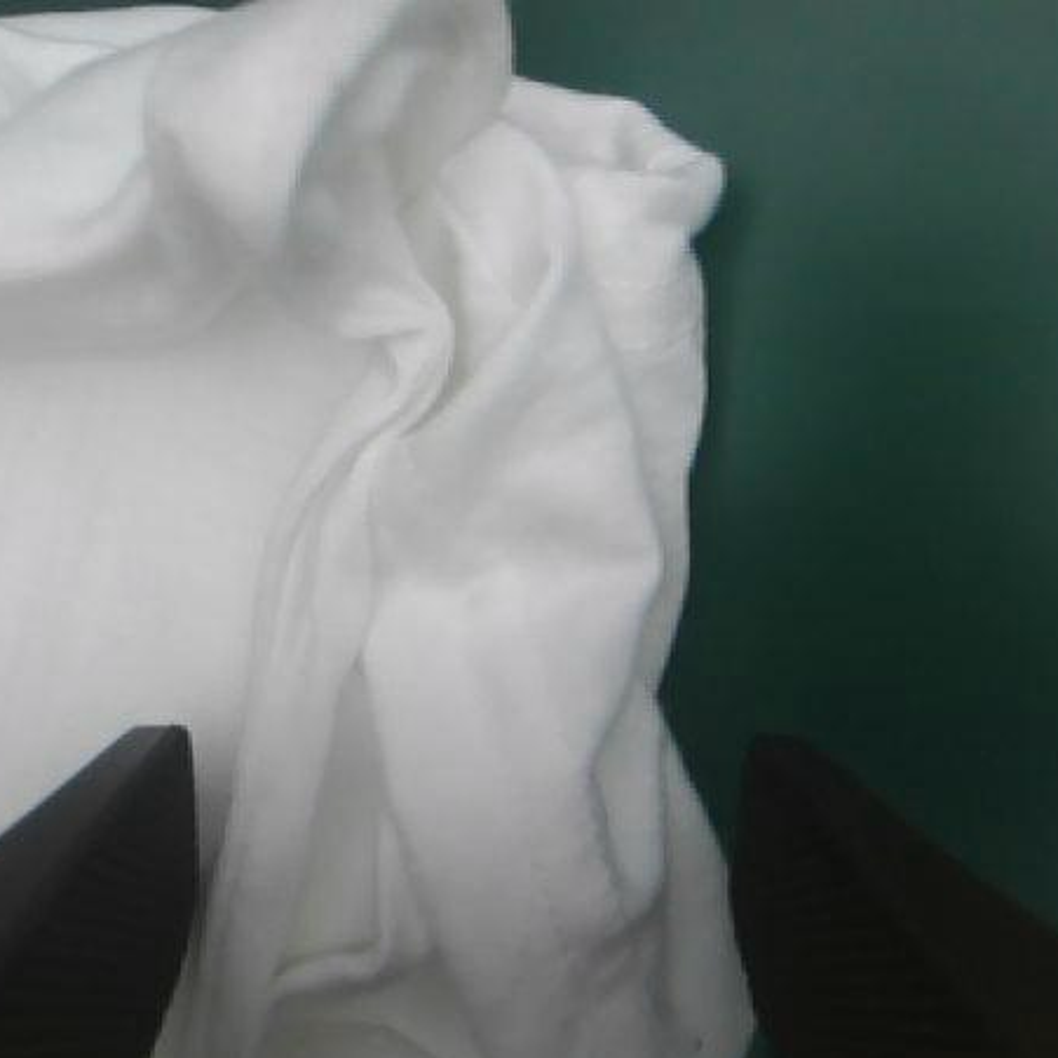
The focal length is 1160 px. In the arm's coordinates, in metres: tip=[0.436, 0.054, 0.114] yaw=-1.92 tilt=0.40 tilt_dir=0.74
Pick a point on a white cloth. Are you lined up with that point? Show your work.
White cloth: at (212, 374)
Spot straight below the gripper: (465, 813)
Error right in the picture ≈ -0.038 m
Error up in the picture ≈ 0.044 m
Picture right, in the arm's axes = (cos(yaw), sin(yaw)) = (cos(-1.92), sin(-1.92)) = (-0.342, -0.940)
Picture up, in the arm's axes = (-sin(yaw), cos(yaw)) = (0.940, -0.342)
Move = error right · picture right + error up · picture up = -0.038 · (-0.342, -0.940) + 0.044 · (0.940, -0.342) = (0.054, 0.021) m
New position = tip + move = (0.436, 0.054) + (0.054, 0.021) = (0.490, 0.075) m
Length of the move = √(0.054² + 0.021²) = 0.058 m
Lined up (within 0.02 m)? 0.058 ≥ 0.02, so no
